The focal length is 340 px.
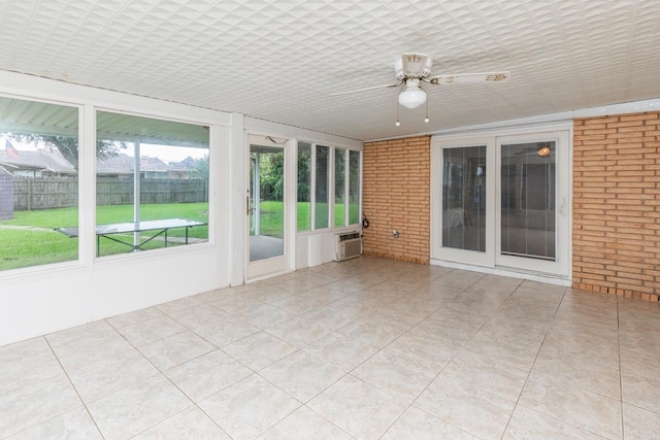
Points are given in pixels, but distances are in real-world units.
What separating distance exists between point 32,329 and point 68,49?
249cm

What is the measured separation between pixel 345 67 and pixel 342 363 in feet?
8.07

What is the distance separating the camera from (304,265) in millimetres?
5992

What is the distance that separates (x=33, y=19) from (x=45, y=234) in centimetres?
207

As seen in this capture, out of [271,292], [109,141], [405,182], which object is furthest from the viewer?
[405,182]

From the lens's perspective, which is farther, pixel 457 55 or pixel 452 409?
pixel 457 55

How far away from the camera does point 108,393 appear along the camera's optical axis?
7.48 feet

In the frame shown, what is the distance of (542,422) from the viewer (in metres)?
2.00

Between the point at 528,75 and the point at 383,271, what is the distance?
3.52 metres

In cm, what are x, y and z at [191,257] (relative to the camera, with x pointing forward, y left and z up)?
(438, 179, -48)

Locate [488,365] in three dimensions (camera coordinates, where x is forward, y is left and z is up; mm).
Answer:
(2658, -1238, -1137)

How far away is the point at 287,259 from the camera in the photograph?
5.73 metres

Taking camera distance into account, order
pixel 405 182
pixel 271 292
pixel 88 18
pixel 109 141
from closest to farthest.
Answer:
pixel 88 18
pixel 109 141
pixel 271 292
pixel 405 182

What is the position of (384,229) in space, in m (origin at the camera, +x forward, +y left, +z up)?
(6.91, -1.10, -0.19)

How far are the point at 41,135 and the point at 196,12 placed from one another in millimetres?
2374

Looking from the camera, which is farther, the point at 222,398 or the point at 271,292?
the point at 271,292

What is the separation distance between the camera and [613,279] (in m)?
4.44

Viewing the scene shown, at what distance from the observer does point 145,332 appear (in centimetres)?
324

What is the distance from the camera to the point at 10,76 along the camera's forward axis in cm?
298

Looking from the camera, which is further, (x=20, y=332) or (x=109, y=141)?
(x=109, y=141)

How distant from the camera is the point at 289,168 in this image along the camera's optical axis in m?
5.62

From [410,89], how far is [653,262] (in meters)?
3.99

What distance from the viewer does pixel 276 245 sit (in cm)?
561
